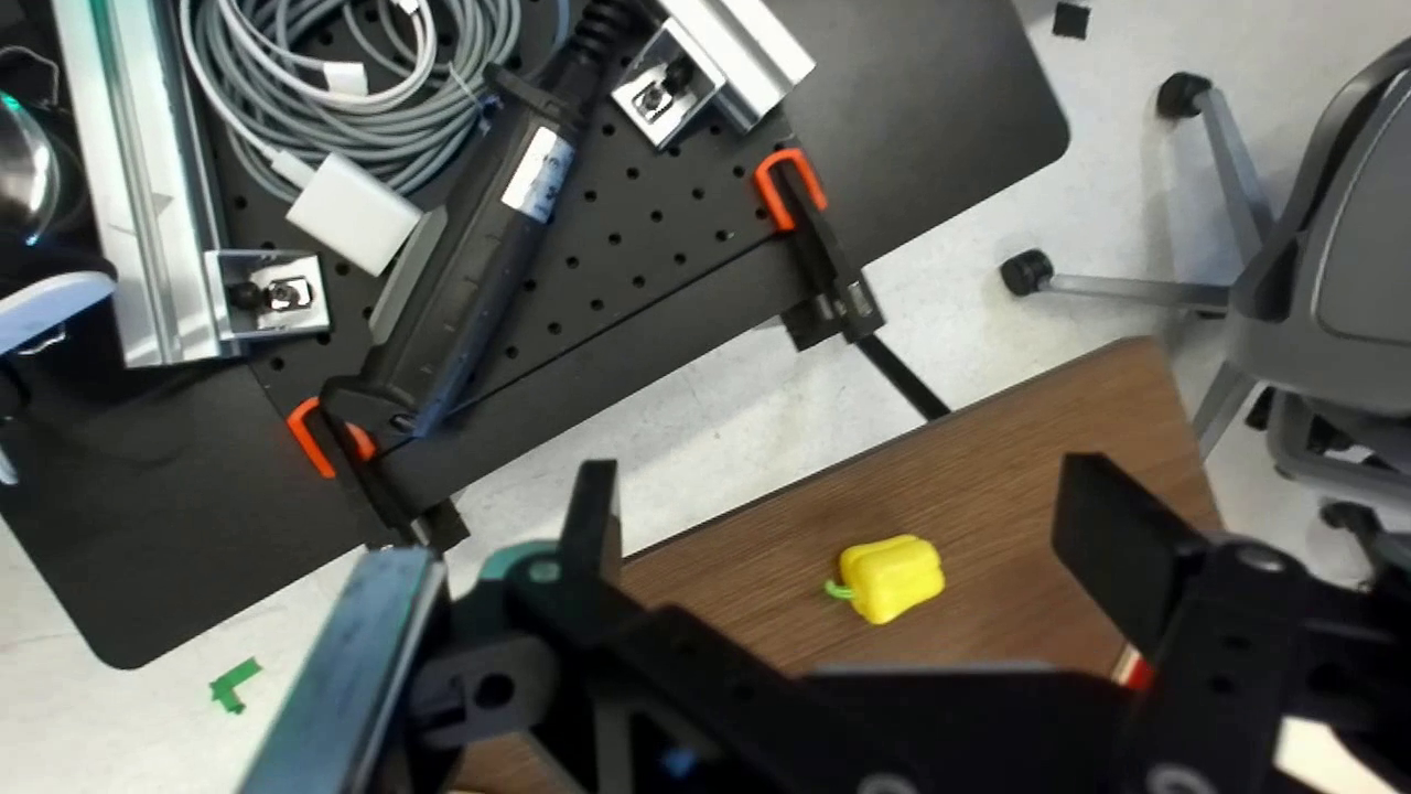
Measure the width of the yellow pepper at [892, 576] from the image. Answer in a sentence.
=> From the image, the width of the yellow pepper at [892, 576] is estimated at 6.6 cm.
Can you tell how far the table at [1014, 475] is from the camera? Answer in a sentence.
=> The depth of the table at [1014, 475] is 54.6 cm.
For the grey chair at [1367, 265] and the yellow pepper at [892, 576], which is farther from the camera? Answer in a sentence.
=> Checking the grey chair at [1367, 265] against the yellow pepper at [892, 576], the farther from the camera turns out to be the grey chair.
